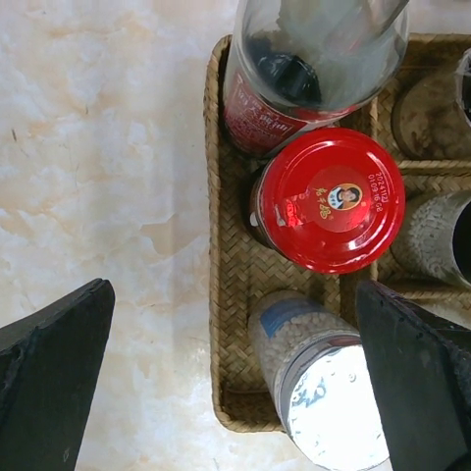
**Question:** how wide is the red lid, more than 160 millimeters?
[A] Yes
[B] No
**Answer:** [B]

